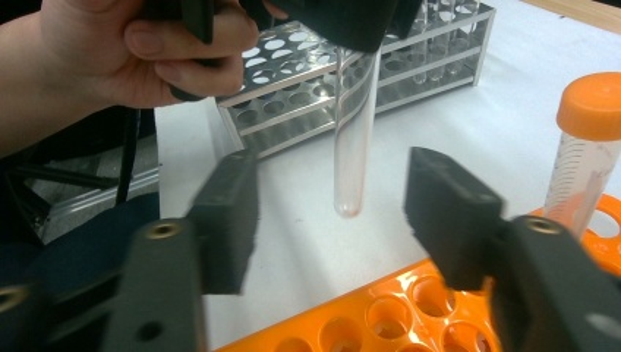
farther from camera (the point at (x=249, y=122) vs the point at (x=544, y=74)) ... The point at (x=544, y=74).
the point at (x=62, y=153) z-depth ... 53.8 inches.
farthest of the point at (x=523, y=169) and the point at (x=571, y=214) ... The point at (x=523, y=169).
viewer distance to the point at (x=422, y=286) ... 5.8 inches.
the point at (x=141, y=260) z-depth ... 2.4 inches.
